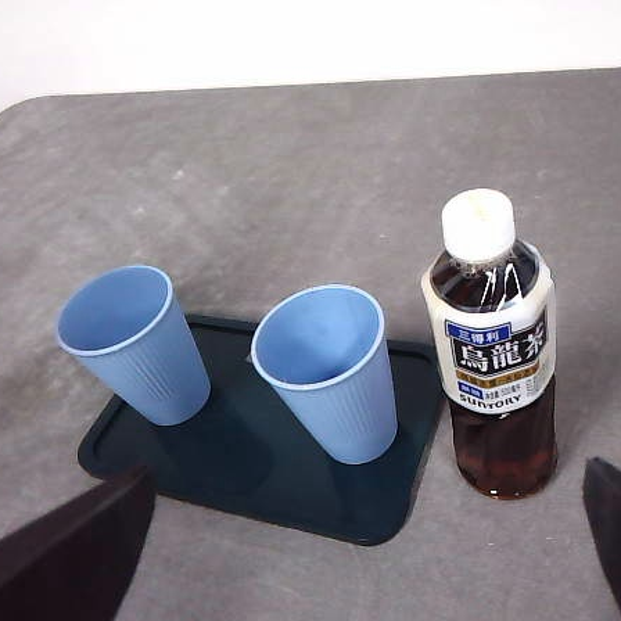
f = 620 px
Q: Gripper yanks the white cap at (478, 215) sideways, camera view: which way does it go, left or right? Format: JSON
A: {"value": "left"}
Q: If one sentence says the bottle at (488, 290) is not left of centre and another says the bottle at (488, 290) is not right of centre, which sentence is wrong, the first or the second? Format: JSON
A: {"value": "the second"}
